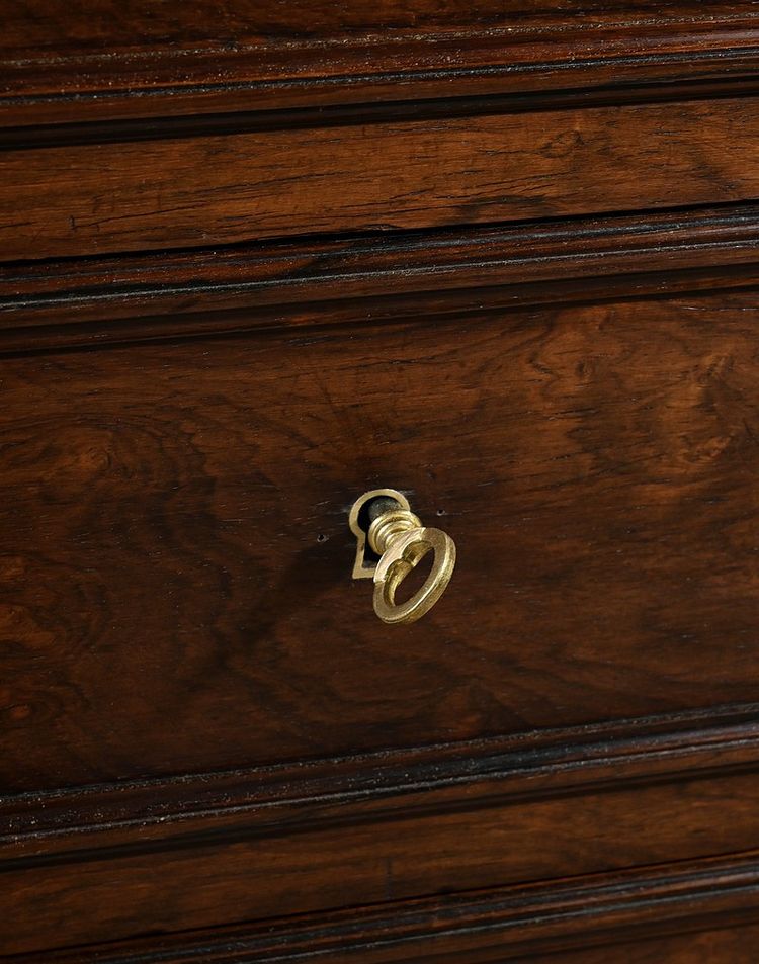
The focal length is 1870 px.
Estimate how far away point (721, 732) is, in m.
0.583
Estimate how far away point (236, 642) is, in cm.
54.6
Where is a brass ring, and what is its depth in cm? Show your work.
Location: (402, 567)
Opposite edges: (383, 621), (440, 529)
Size in pixels = √((440 − 383)² + (621 − 529)²) = 108 px
Actual size ≈ 2.9 cm
Distance = focal length × actual size / size in pixels = 1870 × 2.9 / 108 = 50.2 cm
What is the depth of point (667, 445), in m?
0.547
